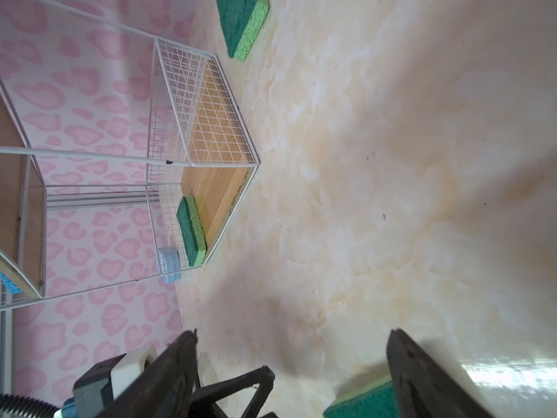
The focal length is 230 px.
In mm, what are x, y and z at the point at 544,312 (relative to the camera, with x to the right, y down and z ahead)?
(120, 44, 98)

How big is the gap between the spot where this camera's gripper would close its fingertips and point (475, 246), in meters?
0.106

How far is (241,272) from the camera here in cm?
35.9

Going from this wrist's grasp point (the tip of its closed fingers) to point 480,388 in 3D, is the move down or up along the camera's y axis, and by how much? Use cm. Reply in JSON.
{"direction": "down", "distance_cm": 4.0}

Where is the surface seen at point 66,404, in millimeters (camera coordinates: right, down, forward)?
(-156, 135, 180)

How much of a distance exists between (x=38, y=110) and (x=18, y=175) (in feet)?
1.041

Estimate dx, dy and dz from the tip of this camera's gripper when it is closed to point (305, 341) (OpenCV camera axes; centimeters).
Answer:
(2.4, 7.9, 14.9)

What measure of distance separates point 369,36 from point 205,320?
55.9 cm

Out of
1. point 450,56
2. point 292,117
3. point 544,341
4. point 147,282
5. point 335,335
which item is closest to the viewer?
point 544,341

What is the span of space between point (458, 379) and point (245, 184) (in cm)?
26.4

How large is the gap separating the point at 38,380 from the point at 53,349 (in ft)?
0.215

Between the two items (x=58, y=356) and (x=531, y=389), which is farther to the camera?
(x=58, y=356)

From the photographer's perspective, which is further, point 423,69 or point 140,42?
point 140,42

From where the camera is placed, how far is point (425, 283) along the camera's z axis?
0.458 feet

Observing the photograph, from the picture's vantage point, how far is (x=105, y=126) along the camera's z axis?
618mm

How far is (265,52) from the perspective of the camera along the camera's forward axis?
0.853 feet

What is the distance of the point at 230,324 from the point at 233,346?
0.035 m

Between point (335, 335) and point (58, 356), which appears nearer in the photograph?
point (335, 335)

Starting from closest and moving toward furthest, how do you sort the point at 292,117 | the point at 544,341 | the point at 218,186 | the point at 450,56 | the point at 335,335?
the point at 544,341 < the point at 450,56 < the point at 335,335 < the point at 292,117 < the point at 218,186

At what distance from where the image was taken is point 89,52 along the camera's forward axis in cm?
46.6

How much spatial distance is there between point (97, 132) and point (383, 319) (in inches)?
29.83

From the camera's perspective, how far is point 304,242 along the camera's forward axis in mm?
233

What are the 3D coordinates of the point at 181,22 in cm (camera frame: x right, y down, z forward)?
(-18.6, -33.6, 46.4)

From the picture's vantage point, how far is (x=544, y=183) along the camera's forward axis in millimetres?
96

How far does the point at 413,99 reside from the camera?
0.450ft

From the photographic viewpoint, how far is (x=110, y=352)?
2.375ft

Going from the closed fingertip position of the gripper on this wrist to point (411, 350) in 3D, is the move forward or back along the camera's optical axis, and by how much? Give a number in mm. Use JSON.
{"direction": "back", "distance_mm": 18}
